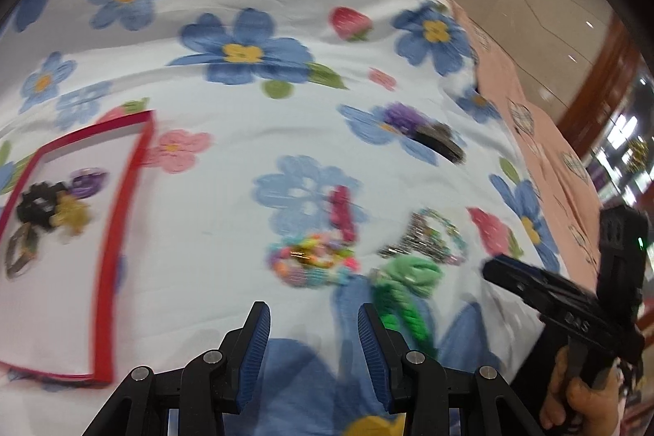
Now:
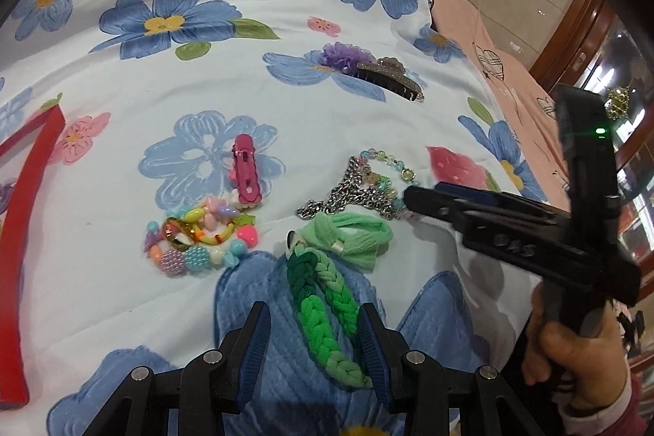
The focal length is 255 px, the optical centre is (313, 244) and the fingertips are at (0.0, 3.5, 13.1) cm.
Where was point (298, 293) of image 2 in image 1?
[380, 311]
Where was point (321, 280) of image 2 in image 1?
[396, 301]
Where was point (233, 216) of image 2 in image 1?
[338, 249]
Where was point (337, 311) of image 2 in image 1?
[407, 322]
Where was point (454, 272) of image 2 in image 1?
[479, 303]
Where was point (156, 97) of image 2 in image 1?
[255, 131]
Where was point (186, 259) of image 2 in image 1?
[309, 275]
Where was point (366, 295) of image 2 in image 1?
[426, 313]
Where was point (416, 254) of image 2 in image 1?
[455, 288]
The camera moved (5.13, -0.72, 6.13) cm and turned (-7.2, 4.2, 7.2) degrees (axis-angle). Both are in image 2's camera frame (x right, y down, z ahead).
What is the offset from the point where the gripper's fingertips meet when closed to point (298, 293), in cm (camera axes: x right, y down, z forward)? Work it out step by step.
Match in image 1: (380, 311)
Lens distortion: too large to triangulate
Depth by eye ≈ 12.2 cm
Right of the camera = (x - centre x) · depth / focal length = (298 - 313) · 12.2 / 255 = -0.7 cm
Down from the camera = (y - centre y) · depth / focal length = (293 - 244) · 12.2 / 255 = 2.3 cm
Offset = (right, down, depth) - fingertips = (-0.7, 2.3, 12.2) - (0.0, 3.5, 13.1) = (-0.7, -1.2, -0.9) cm
If I closed now, would that point be between the fingertips? maybe
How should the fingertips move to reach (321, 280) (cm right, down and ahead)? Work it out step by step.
Match in image 1: (396, 301)
Lens distortion: too large to triangulate
Depth by eye ≈ 12.7 cm
Right of the camera = (x - centre x) · depth / focal length = (321 - 313) · 12.7 / 255 = 0.4 cm
Down from the camera = (y - centre y) · depth / focal length = (280 - 244) · 12.7 / 255 = 1.8 cm
Offset = (right, down, depth) - fingertips = (0.4, 1.8, 12.7) - (0.0, 3.5, 13.1) = (0.4, -1.7, -0.4) cm
If I closed now, would that point be between the fingertips? maybe
